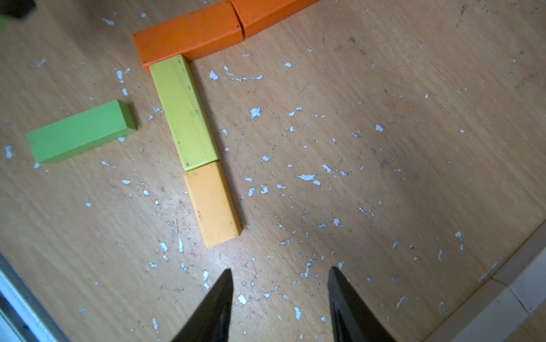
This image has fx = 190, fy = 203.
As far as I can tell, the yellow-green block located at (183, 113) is 16cm from the camera.
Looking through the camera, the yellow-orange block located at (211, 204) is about 15cm away.
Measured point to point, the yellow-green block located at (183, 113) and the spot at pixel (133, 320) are 17cm apart.
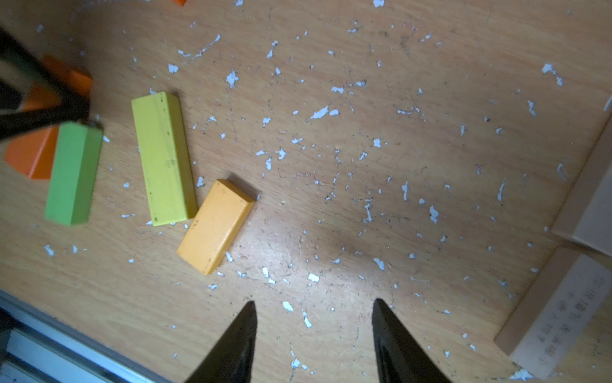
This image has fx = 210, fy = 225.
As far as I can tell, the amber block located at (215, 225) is 15cm from the camera.
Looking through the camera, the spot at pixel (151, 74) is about 17cm away.
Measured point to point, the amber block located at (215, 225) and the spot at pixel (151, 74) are 13cm apart.
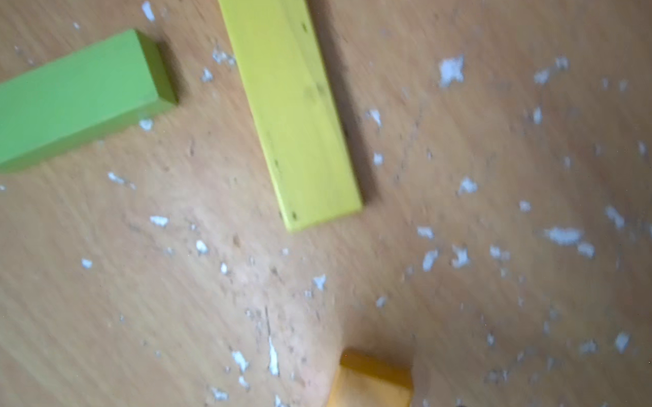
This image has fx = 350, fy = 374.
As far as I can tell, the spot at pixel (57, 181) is 15cm from the camera.
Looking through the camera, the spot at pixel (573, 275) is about 12cm away.
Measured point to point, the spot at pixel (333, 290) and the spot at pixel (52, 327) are 12cm apart.
